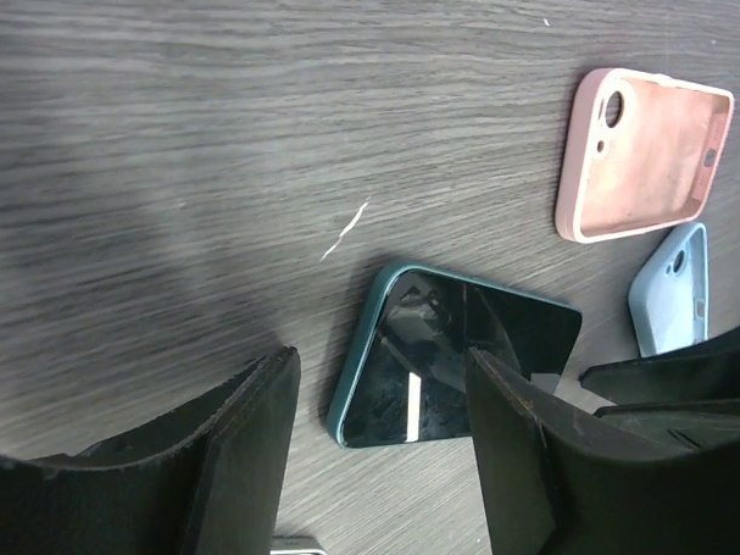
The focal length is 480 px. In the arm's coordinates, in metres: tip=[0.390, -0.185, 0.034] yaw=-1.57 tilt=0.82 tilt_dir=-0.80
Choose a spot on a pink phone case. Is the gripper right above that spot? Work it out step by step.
Pink phone case: pixel (636, 173)
Going straight down, the gripper lands at: (344, 332)
Error right in the image ≈ 0.183 m
Error up in the image ≈ 0.044 m
Image right, in the arm's axes = (cos(yaw), sin(yaw)) = (cos(-1.57), sin(-1.57)) = (0.001, -1.000)
Image up, in the arm's axes = (-sin(yaw), cos(yaw)) = (1.000, 0.001)
Move = error right × image right + error up × image up = 0.183 × (0.001, -1.000) + 0.044 × (1.000, 0.001) = (0.044, -0.183) m
New position = tip + move = (0.390, -0.185) + (0.044, -0.183) = (0.434, -0.368) m
Distance to move = √(0.044² + (-0.183)²) = 0.188 m
Lined up (within 0.02 m)? 0.188 ≥ 0.02, so no
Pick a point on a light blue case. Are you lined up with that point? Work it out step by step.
Light blue case: pixel (669, 292)
Going straight down, the gripper lands at: (344, 332)
Error right in the image ≈ 0.267 m
Error up in the image ≈ -0.041 m, ignoring height (the point only appears above the landing spot because of the viewpoint)
Image right, in the arm's axes = (cos(yaw), sin(yaw)) = (cos(-1.57), sin(-1.57)) = (0.001, -1.000)
Image up, in the arm's axes = (-sin(yaw), cos(yaw)) = (1.000, 0.001)
Move = error right × image right + error up × image up = 0.267 × (0.001, -1.000) + (-0.041) × (1.000, 0.001) = (-0.041, -0.267) m
New position = tip + move = (0.390, -0.185) + (-0.041, -0.267) = (0.349, -0.452) m
Distance to move = √((-0.041)² + (-0.267)²) = 0.270 m
Lined up (within 0.02 m)? 0.270 ≥ 0.02, so no
